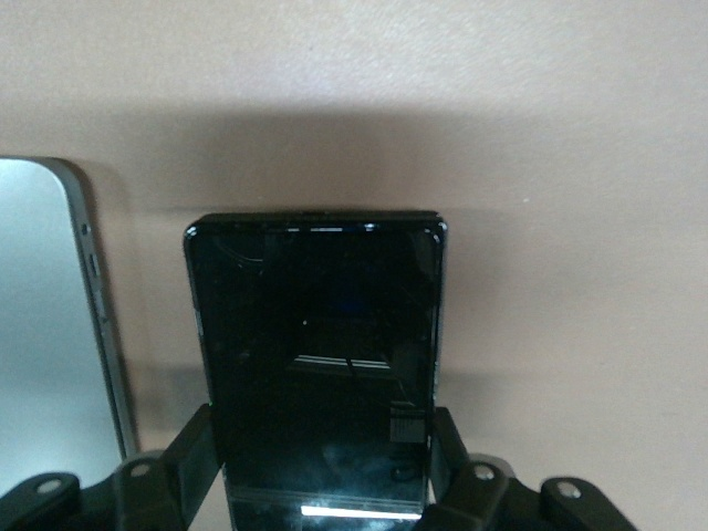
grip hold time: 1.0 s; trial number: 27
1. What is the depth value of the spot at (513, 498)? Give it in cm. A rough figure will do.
around 11 cm
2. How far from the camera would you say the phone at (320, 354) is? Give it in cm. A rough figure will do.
around 12 cm
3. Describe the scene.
A glossy black, phone-like device sits between two black gripper fingers against a plain beige surface. Part of a silvery-grey device with rounded corners is visible at the left edge. Soft shadows fall on the surface behind them.
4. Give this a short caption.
A robot gripper around a glossy black device, with a silvery one beside it.
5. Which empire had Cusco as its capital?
The Inca Empire
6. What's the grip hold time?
The grip hold time is 1.0 s.
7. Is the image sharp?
No, it looks a little soft and grainy.
